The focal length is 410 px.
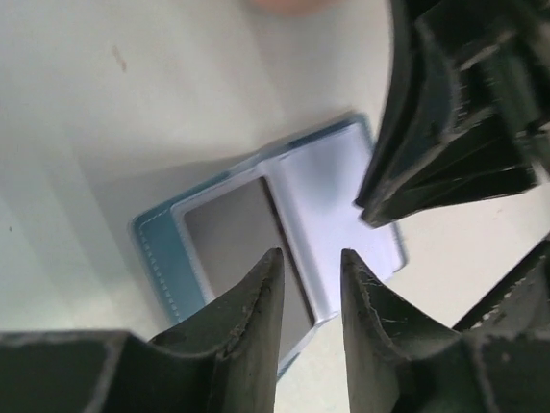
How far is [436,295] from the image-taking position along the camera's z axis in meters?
0.290

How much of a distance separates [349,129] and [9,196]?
0.557 ft

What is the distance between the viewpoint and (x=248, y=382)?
0.069 m

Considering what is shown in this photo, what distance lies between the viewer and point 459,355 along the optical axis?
0.034m

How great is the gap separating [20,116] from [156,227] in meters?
0.065

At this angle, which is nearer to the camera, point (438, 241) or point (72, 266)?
point (72, 266)

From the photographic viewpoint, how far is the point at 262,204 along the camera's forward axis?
209 millimetres

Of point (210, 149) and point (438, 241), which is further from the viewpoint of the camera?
point (438, 241)

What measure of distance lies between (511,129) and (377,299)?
0.080m

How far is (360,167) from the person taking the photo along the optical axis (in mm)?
247

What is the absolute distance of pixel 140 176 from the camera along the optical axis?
187mm

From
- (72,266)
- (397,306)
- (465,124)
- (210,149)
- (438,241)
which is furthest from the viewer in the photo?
(438,241)

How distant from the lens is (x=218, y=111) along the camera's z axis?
204mm

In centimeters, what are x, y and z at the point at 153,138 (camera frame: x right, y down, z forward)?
(-5.3, -3.0, 18.9)

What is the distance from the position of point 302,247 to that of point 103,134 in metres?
0.111

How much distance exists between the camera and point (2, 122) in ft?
0.533

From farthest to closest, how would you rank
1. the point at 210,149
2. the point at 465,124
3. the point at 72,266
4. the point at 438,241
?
the point at 438,241 > the point at 210,149 > the point at 72,266 > the point at 465,124

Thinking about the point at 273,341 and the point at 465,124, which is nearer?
the point at 273,341

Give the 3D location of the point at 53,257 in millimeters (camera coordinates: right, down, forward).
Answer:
(-87, 20, 172)

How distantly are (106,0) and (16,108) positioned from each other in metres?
0.057

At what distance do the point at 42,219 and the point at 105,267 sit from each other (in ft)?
0.099

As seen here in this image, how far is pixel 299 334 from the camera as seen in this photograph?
22.4 cm

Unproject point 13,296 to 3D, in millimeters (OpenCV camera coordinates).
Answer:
(-98, 34, 166)
